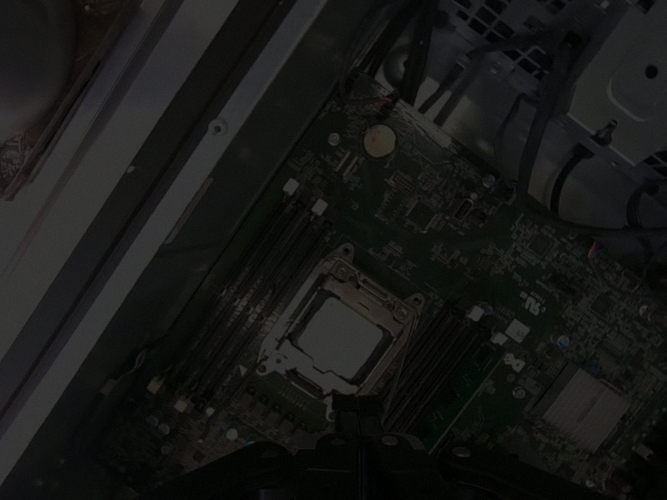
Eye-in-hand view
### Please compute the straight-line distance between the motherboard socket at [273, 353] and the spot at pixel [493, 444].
0.153 m.

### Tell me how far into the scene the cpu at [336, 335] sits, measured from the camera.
0.261 m.

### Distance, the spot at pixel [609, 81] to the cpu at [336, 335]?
0.193 m.

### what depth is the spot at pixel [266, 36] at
0.109 m.

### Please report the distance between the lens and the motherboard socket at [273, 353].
0.265 m.

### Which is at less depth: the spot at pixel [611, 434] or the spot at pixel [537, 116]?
The spot at pixel [537, 116].

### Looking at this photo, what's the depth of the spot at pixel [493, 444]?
0.263 m.

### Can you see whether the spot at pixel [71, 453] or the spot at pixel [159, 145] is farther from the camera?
The spot at pixel [71, 453].

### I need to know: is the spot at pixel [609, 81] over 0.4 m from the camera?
No.

